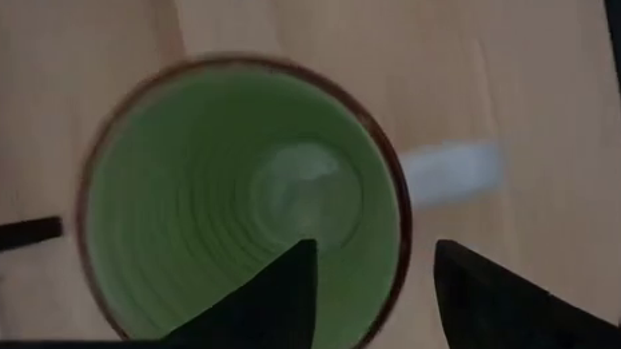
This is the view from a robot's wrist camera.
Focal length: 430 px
From where this photo was taken, how far away is the white handle at <452, 170>?
a) 1282 mm
b) 391 mm
c) 708 mm
d) 216 mm
Answer: d)
How far sideways must you move the gripper to be aligned with the white handle at <452, 170>?
a) 44 mm right
b) 44 mm left
Answer: a)
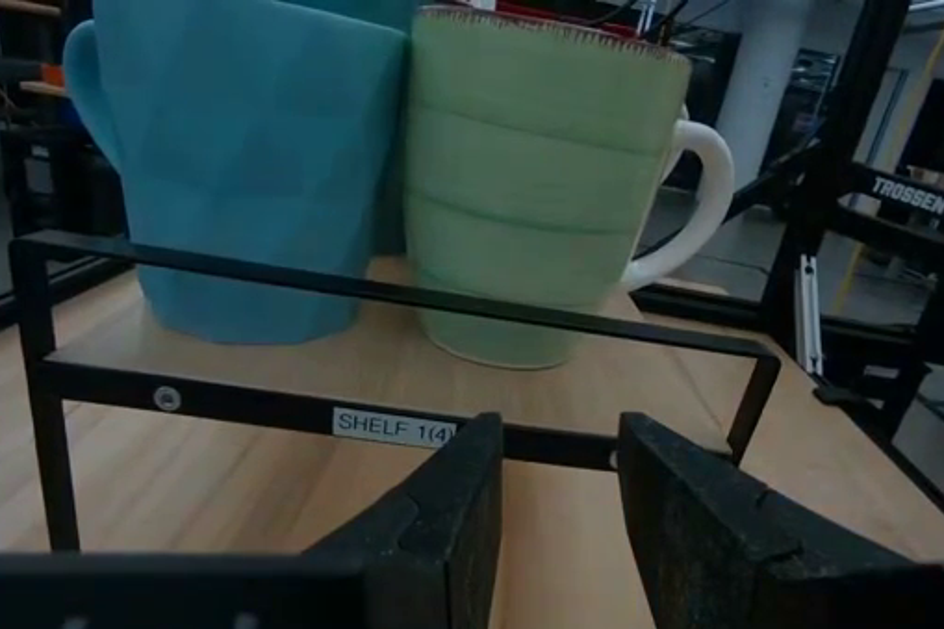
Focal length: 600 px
From where this photo was taken, how far away is the green mug at <544, 101>?
a) 81 mm
b) 160 mm
Answer: b)
How far sideways must you move the gripper to be aligned with the blue mug at <236, 91>?
a) 82 mm left
b) 82 mm right
Answer: a)
